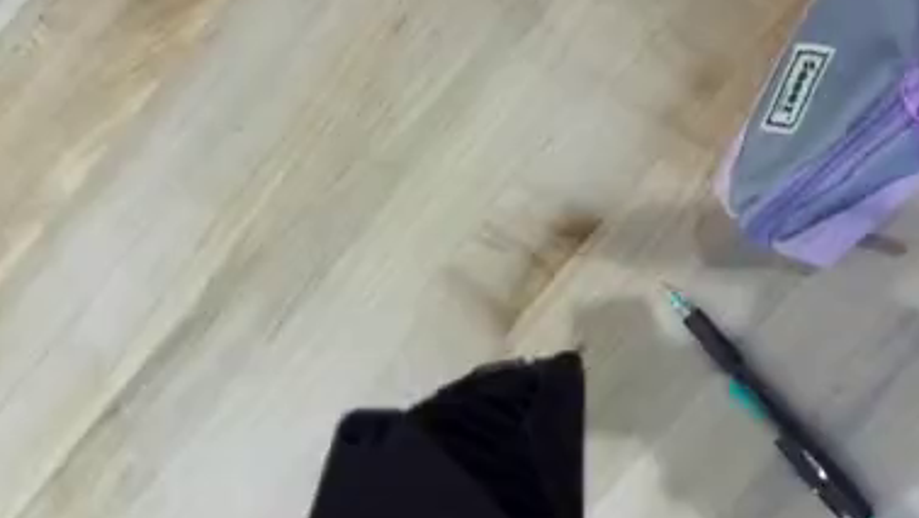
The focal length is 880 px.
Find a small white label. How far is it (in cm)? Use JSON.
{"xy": [813, 57], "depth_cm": 36.6}
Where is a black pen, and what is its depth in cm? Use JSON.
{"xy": [813, 460], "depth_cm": 41.7}
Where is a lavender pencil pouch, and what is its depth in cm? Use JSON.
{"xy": [871, 110], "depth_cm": 33.2}
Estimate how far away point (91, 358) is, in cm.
47.9
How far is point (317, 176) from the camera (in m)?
0.460
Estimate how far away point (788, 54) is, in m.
0.380
